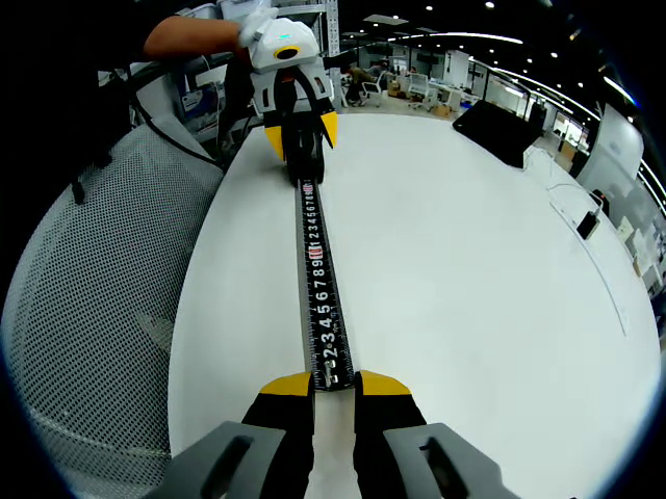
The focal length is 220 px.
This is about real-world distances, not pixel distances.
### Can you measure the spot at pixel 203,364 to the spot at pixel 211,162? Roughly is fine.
Straight line: 31 centimetres.

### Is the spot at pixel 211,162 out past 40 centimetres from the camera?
no

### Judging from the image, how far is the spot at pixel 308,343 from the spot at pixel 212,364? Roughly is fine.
About 7 centimetres apart.

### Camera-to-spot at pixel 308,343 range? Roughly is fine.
The depth is 14 centimetres.

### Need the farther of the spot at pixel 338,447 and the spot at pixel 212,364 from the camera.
The spot at pixel 212,364.

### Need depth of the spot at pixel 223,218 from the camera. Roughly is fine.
It's 23 centimetres away.

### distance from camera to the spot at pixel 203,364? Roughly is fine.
Close to 13 centimetres.

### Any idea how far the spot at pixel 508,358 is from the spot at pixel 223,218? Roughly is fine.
Best guess: 31 centimetres.

